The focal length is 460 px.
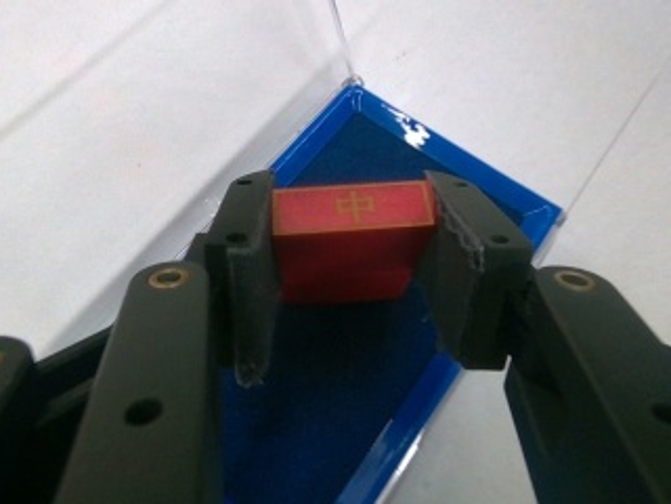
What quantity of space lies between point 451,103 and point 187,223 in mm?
110

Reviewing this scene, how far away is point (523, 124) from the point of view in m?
0.177

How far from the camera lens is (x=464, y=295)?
0.081 metres

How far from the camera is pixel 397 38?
19.1cm

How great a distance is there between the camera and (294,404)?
12.1 cm

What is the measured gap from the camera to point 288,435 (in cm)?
11.7

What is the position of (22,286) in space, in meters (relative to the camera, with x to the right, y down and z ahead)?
(-0.103, 0.011, 0.144)

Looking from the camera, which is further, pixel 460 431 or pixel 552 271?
pixel 460 431

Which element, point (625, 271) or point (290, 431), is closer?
point (290, 431)

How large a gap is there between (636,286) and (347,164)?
104 millimetres

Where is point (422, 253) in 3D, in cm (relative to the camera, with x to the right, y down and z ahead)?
(1.8, 0.0, 9.6)

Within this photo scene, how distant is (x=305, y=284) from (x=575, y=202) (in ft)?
0.369

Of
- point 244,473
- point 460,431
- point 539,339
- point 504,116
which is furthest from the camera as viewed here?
point 504,116

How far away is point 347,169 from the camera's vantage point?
5.90 inches

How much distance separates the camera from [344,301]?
4.97 inches

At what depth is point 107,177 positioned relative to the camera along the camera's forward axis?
160 mm

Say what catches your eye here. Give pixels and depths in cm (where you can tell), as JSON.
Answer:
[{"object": "blue tray", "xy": [506, 202]}, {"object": "clear lid", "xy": [133, 116]}, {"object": "red block", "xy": [349, 240], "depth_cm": 8.6}]
